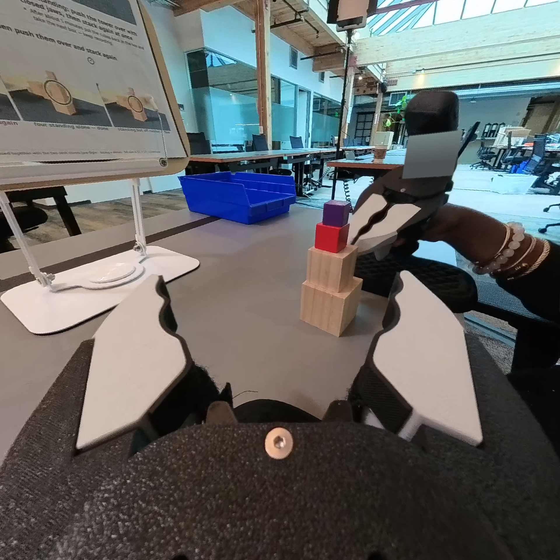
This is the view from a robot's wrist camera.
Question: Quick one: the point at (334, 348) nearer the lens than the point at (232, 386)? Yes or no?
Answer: No.

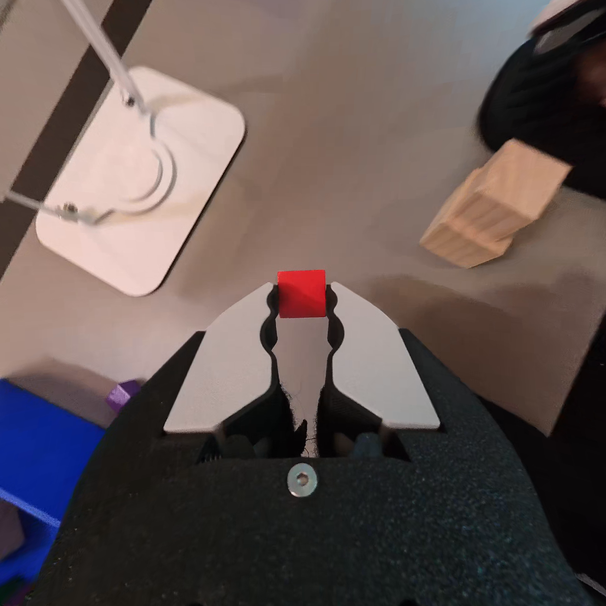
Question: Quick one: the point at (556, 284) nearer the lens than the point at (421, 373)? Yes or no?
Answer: No.

